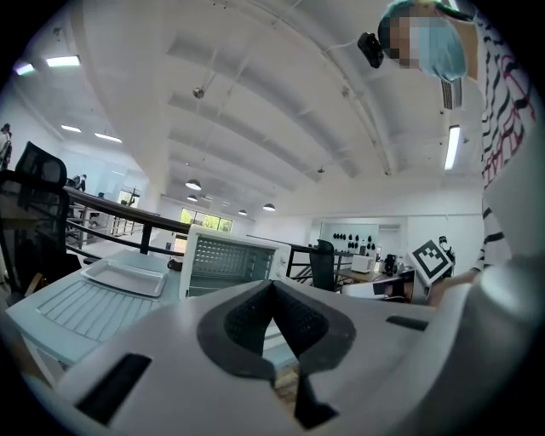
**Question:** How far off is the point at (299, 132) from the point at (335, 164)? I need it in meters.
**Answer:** 1.58m.

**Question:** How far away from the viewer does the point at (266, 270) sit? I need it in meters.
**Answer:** 0.56m.

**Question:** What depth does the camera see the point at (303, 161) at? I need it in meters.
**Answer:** 3.99m.

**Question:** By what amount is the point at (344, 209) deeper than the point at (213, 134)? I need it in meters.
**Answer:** 0.85m.

